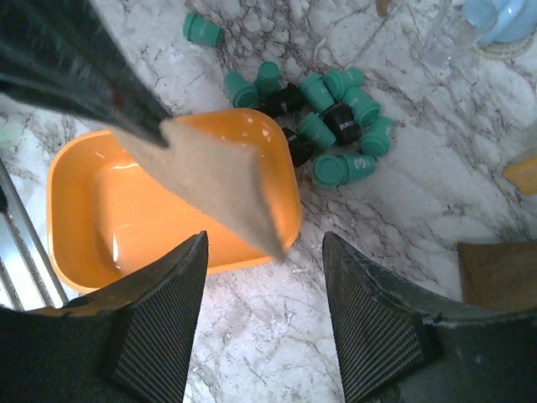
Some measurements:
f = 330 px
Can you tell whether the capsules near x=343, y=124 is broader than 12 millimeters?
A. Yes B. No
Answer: A.
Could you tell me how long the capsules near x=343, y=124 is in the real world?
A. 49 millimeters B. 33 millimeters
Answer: A.
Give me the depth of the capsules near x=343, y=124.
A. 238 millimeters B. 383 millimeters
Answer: B.
